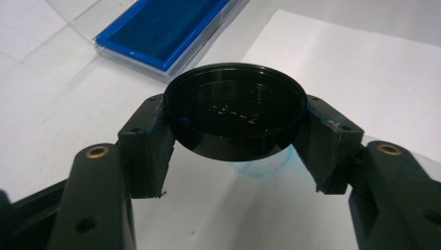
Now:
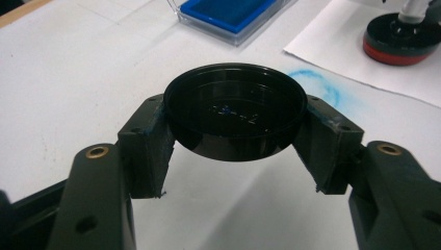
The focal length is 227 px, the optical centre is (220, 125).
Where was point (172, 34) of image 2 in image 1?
[91, 73]
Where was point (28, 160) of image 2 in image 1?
out of view
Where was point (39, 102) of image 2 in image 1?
out of view
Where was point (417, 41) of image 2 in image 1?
moved
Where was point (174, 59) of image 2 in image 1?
[94, 110]
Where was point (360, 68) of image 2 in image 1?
hidden
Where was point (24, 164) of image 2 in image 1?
out of view
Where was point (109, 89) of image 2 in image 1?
[9, 163]
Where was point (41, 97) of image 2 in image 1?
out of view
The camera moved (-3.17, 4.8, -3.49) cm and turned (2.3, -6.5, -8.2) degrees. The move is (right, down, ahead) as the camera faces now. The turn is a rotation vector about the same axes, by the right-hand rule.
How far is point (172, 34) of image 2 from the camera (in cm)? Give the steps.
Match in image 1: (91, 73)
Lens distortion: small
Without the rotation = (91, 73) rotated by (-2.3, 6.5, 8.2) degrees = (131, 70)
Parallax in x = 131 − 172 = -41 px
Pixels from centre = 131 − 220 = -89 px
Depth = (focal length × move right − pixels from centre × move ahead) ÷ parallax = (227 × (-3.17) − (-89) × (-3.49)) ÷ (-41) = (-719.59 − 310.61) ÷ (-41) = -1030.2 ÷ (-41) = 25.1 cm
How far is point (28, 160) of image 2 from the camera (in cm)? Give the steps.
Match in image 1: out of view, so can't triangulate
Estimated depth ≈ 17.8 cm
